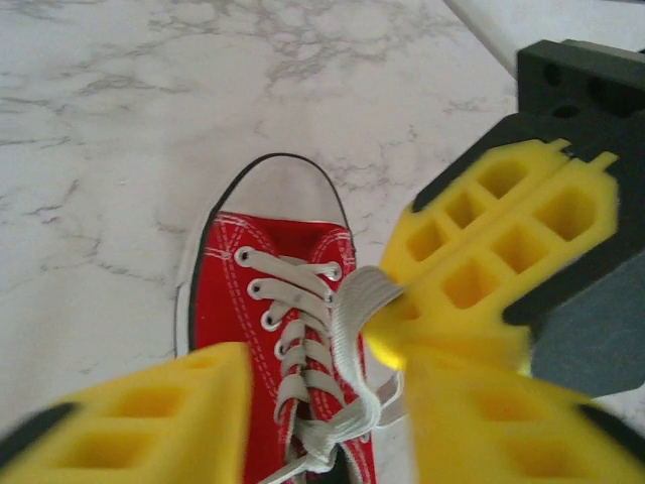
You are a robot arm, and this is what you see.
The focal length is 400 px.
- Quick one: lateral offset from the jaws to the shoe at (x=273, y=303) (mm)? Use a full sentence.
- Measured left/right from the fingertips, the shoe at (x=273, y=303) sits 23 mm to the left.
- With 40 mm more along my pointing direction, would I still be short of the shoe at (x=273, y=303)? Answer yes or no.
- yes
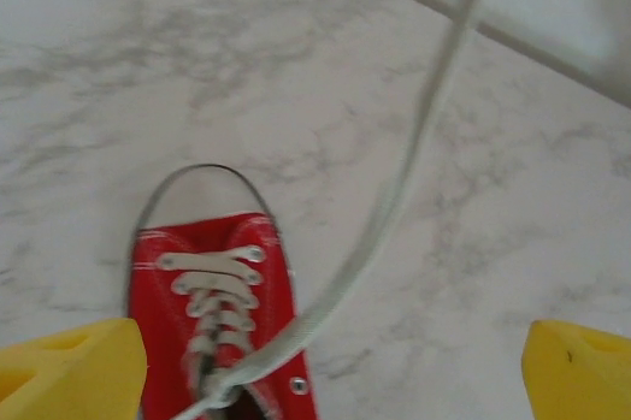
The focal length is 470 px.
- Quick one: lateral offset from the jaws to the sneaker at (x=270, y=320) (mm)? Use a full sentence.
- Measured left/right from the fingertips, the sneaker at (x=270, y=320) sits 30 mm to the left.
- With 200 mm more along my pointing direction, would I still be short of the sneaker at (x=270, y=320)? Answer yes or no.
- no
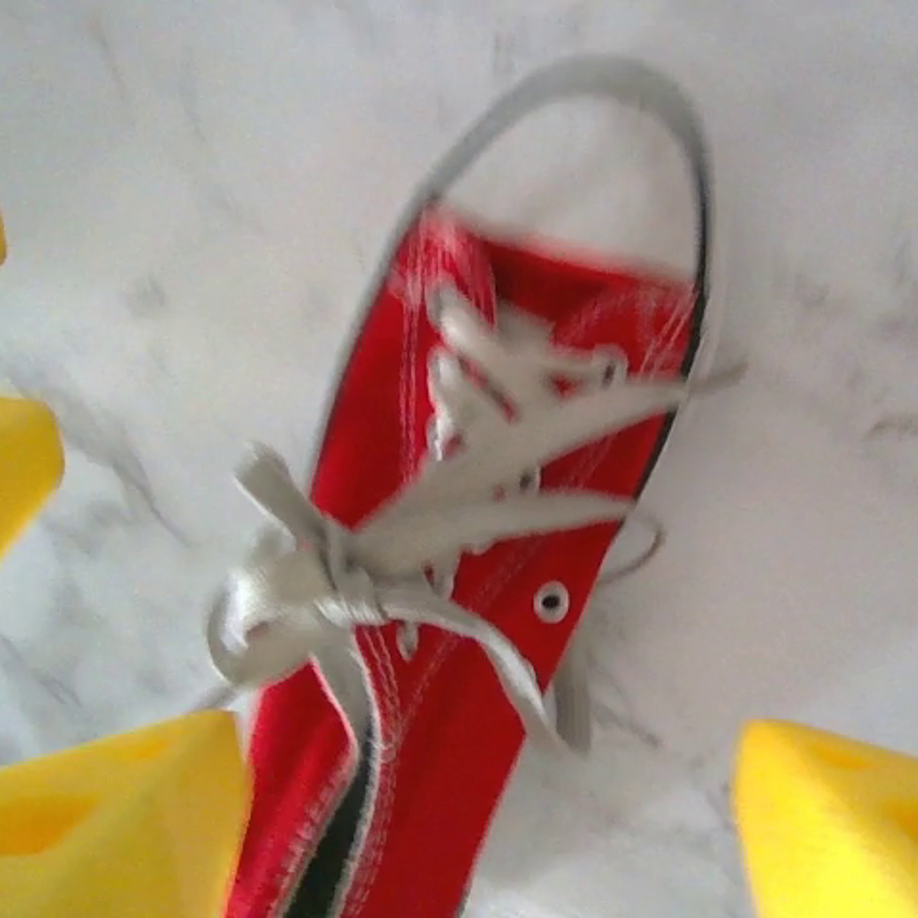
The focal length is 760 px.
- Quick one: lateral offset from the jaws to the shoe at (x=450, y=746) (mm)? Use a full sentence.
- Measured left/right from the fingertips, the shoe at (x=450, y=746) sits 9 mm to the left.
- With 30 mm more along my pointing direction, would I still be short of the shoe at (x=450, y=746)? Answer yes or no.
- yes
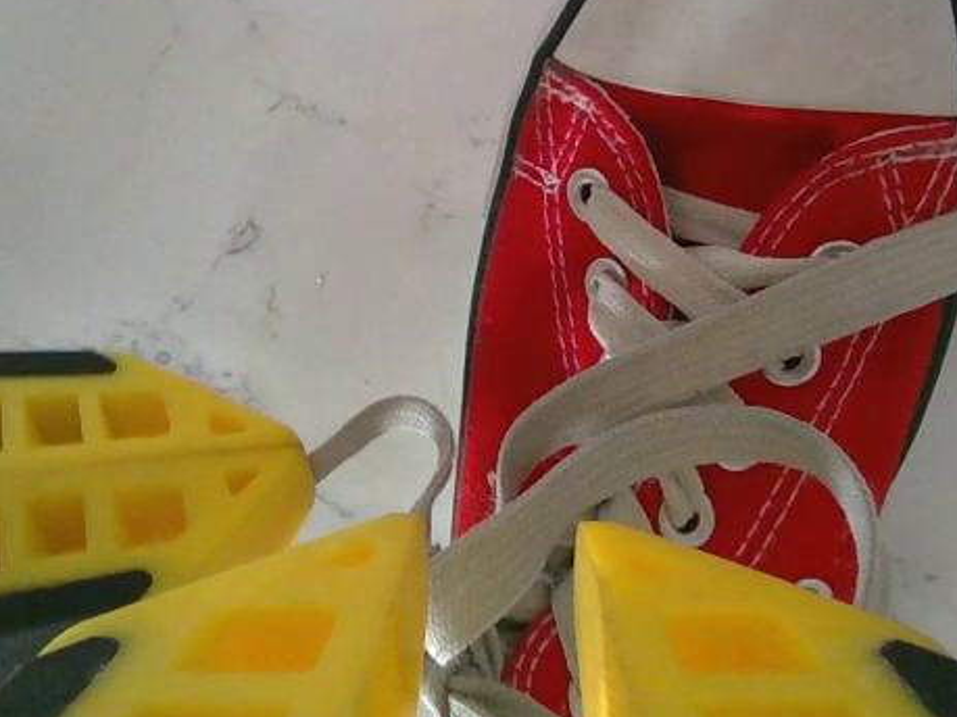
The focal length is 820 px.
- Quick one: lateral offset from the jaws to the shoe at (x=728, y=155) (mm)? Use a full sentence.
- Measured left/right from the fingertips, the shoe at (x=728, y=155) sits 37 mm to the right.
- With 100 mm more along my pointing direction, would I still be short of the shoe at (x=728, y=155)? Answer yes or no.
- no
